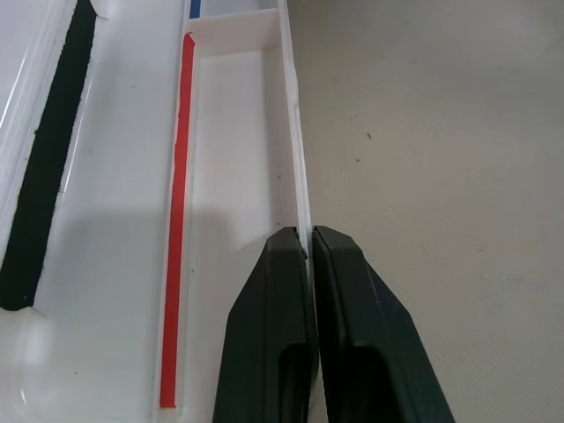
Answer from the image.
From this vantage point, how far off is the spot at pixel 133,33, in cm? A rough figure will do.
14 cm
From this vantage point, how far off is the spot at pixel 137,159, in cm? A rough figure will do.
12 cm
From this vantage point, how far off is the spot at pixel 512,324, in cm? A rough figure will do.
10 cm
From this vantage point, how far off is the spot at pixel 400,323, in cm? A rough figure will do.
6 cm
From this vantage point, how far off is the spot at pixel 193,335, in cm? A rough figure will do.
10 cm
